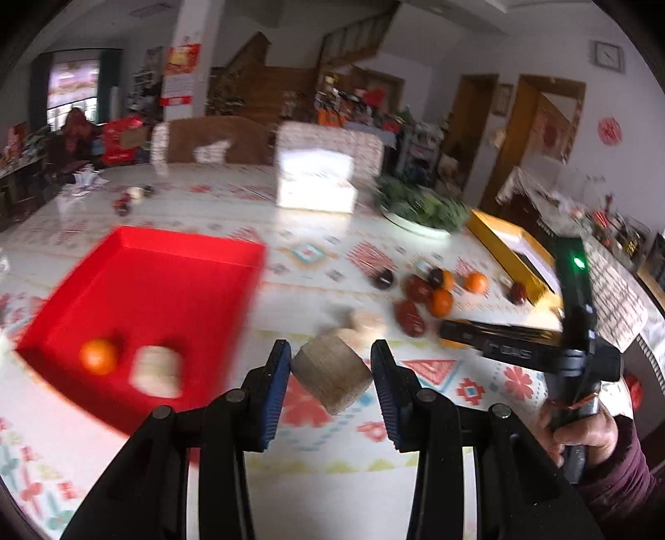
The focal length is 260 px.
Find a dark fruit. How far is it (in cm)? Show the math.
Location: (419, 291)
Edge pixels: (405, 283), (430, 297)
Span in the image = sqrt((430 - 405)^2 + (297 - 283)^2) = 29 px
Real span ≈ 3.4 cm
Depth = focal length * real span / span in the image = 260 * 3.4 / 29 = 30.5 cm
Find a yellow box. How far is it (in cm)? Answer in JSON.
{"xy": [481, 224], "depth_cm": 51.7}
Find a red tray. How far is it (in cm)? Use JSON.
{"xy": [181, 291], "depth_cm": 24.2}
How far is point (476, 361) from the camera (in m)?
0.24
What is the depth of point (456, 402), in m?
0.20
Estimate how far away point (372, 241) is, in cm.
40.5
